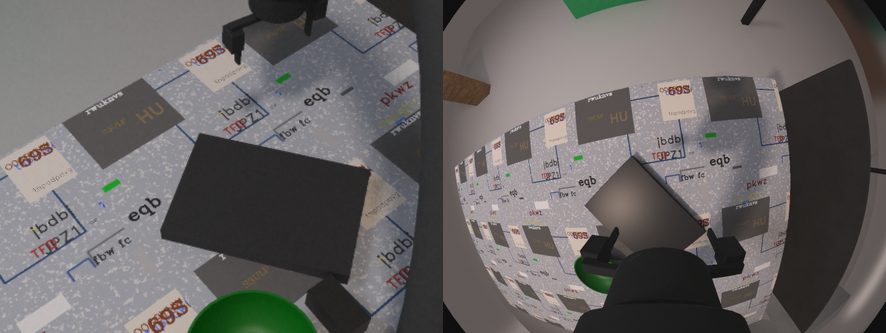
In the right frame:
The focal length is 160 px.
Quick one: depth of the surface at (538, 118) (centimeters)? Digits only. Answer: 31.3
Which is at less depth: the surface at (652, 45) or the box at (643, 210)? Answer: box at (643, 210)
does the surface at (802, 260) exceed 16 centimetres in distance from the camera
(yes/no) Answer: Yes.
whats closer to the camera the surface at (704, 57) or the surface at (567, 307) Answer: surface at (567, 307)
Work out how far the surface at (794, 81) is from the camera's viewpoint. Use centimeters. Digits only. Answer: 104.5
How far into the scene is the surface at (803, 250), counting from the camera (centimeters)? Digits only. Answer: 37.2
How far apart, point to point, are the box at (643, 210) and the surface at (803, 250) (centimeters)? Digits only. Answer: 59.3
